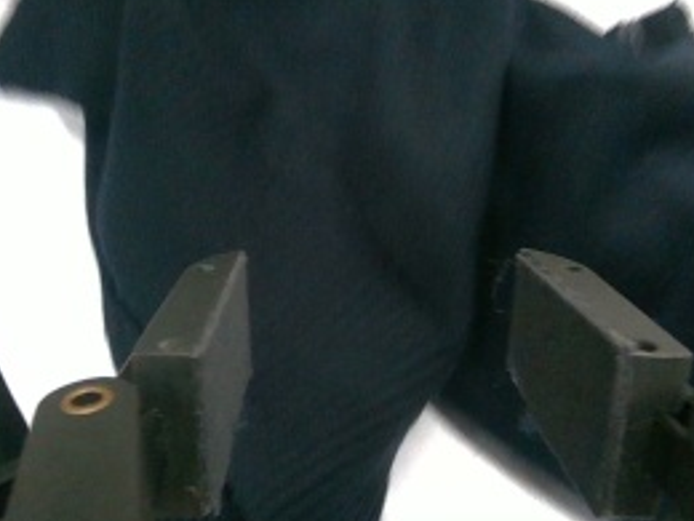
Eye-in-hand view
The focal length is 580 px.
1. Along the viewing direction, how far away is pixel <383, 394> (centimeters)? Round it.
18 cm
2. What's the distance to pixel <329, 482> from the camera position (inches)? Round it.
6 in
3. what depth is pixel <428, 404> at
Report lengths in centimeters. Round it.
19 cm
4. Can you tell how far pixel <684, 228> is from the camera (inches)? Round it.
7 in
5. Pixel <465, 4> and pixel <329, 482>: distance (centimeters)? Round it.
17 cm
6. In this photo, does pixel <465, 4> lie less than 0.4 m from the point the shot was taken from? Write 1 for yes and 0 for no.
1
